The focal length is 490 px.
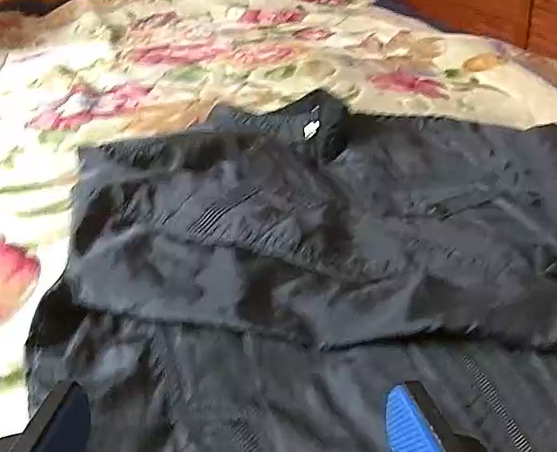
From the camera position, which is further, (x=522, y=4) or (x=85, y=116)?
(x=522, y=4)

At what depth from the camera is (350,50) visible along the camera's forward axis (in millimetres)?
980

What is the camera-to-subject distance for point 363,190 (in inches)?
18.92

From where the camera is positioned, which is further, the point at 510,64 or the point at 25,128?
the point at 510,64

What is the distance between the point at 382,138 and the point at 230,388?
38.9 cm

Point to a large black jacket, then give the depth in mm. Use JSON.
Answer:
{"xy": [378, 304], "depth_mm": 319}

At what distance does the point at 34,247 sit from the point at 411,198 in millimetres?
359

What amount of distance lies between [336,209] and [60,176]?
0.306m

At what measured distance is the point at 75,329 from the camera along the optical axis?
0.298m

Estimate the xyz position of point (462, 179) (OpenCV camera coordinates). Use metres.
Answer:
(0.199, -0.052, 0.506)

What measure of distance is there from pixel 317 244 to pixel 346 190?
0.122 metres

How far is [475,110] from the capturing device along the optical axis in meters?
0.720

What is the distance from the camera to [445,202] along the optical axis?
0.471 m

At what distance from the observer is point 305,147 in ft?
1.753

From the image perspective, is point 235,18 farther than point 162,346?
Yes

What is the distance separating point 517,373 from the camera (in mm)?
268

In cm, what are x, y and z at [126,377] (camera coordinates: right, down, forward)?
(-8.8, 8.8, 26.6)

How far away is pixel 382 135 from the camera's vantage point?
573 mm
